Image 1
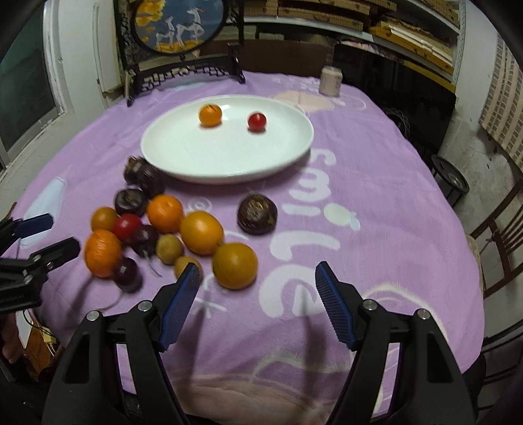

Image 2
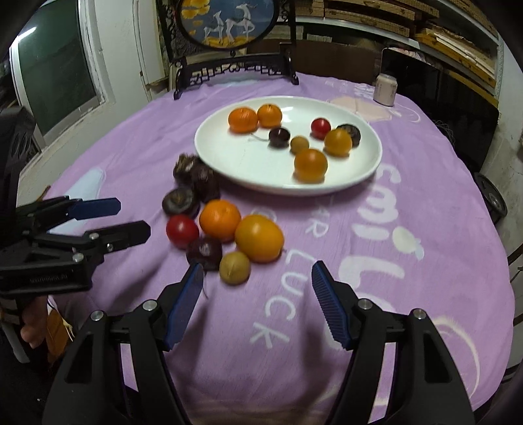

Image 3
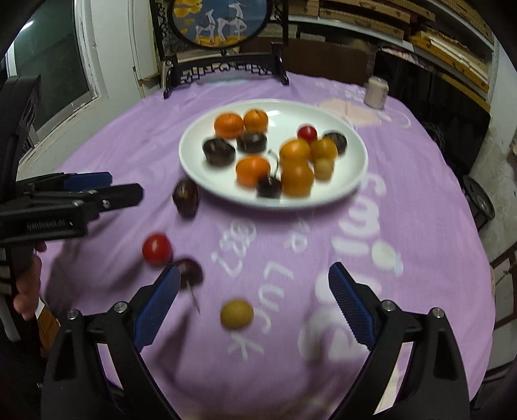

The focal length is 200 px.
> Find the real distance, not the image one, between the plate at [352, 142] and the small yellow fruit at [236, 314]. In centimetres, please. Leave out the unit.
26.8
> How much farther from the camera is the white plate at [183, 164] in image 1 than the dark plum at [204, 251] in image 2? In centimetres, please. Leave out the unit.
9.7
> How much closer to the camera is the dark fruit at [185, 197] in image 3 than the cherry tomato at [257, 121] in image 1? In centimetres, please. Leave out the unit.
9.7
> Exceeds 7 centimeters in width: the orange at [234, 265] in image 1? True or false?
false
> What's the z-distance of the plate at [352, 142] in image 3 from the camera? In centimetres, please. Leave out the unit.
25.7
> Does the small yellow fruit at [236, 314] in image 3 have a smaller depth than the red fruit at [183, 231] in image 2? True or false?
true
